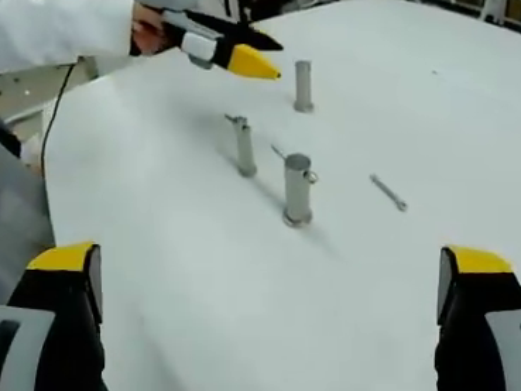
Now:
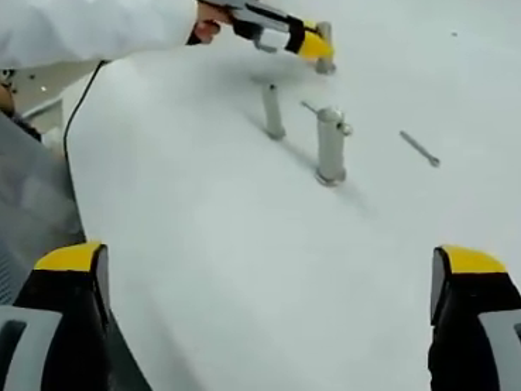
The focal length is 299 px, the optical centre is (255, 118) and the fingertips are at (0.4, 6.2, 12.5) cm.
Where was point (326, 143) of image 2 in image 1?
[293, 185]
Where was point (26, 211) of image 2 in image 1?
[3, 224]
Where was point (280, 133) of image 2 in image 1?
[251, 169]
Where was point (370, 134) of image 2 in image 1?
[340, 177]
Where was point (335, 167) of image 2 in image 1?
[302, 208]
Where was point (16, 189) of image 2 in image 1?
out of view
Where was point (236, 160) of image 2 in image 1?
[206, 194]
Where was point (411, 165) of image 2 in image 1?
[379, 209]
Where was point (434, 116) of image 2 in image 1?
[406, 158]
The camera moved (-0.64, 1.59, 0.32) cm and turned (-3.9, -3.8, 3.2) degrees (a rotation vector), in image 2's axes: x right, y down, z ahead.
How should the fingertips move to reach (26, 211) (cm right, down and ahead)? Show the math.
Same point in image 1: (3, 224)
Lens distortion: too large to triangulate
Depth: about 21.9 cm
Right of the camera: about -22.6 cm
Down from the camera: about 9.1 cm
From the fingertips = (right, down, depth) - fingertips = (-22.6, 9.1, 21.9) - (0.4, 6.2, 12.5) = (-23.0, 2.9, 9.4) cm
Is that point where the fingertips would close? no
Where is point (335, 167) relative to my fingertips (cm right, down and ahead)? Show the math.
Same point in image 1: (302, 208)
Lens distortion: too large to triangulate
Depth: about 22.5 cm
Right of the camera: about 6.2 cm
Down from the camera: about 3.8 cm
From the fingertips = (right, down, depth) - fingertips = (6.2, 3.8, 22.5) - (0.4, 6.2, 12.5) = (5.8, -2.4, 10.0) cm
Is that point where the fingertips would close? no
